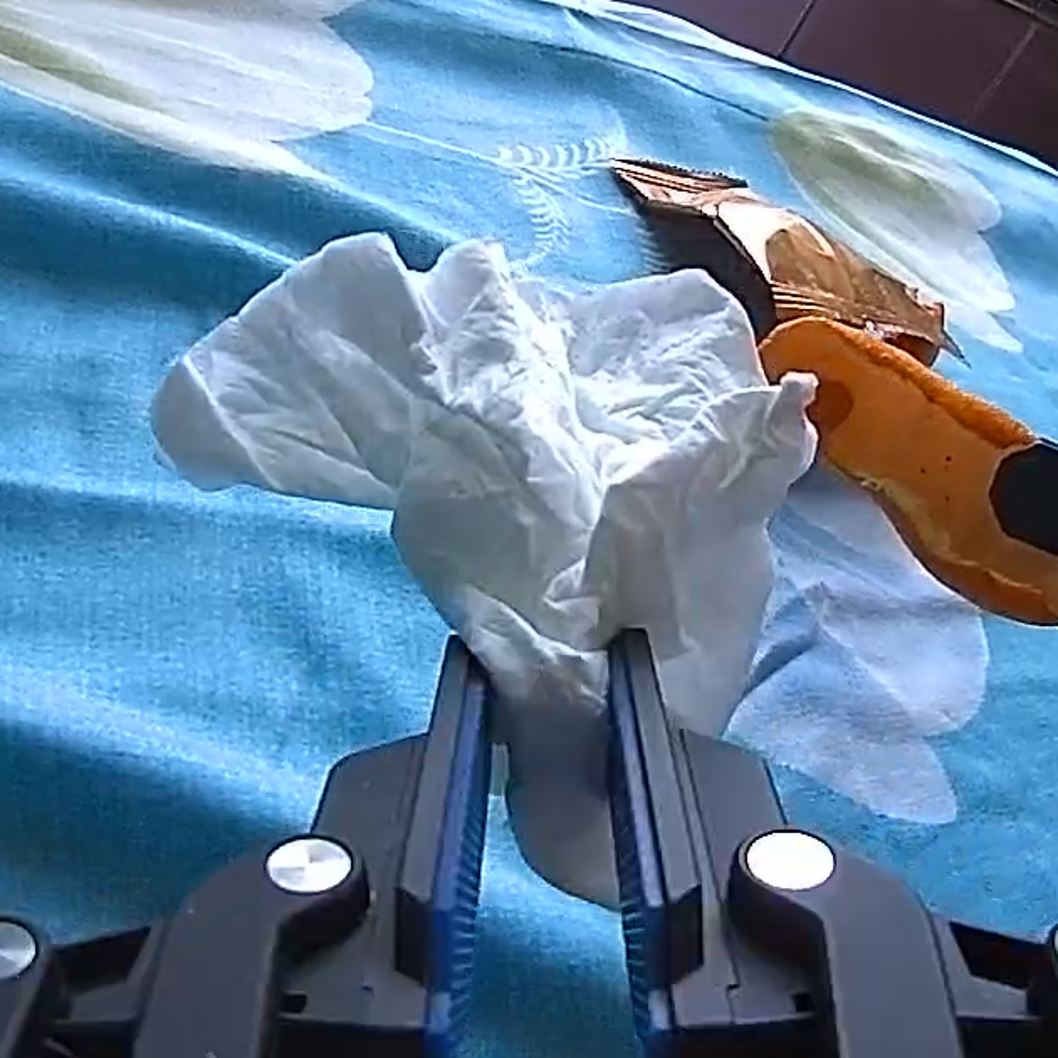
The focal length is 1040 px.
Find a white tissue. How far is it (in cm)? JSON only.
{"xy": [588, 466], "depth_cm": 12.5}
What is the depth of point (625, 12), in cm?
40.5
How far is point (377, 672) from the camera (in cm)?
17.8
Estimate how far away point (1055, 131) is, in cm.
114.8
